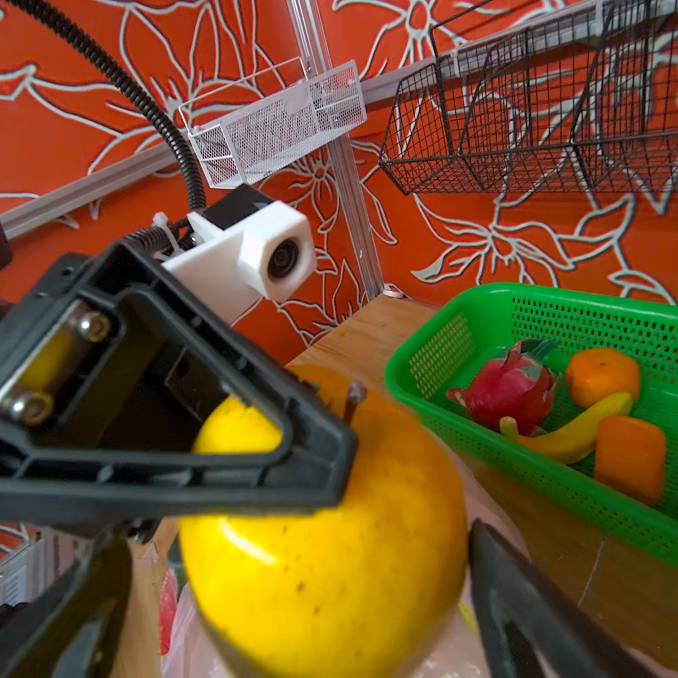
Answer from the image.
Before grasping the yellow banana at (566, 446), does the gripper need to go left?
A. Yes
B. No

B

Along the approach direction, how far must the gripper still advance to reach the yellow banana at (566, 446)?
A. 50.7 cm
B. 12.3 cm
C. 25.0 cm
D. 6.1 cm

C

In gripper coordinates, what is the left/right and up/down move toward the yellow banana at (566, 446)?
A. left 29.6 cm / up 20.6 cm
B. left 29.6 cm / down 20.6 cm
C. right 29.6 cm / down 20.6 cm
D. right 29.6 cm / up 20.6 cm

C

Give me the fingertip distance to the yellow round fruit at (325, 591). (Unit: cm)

2.0 cm

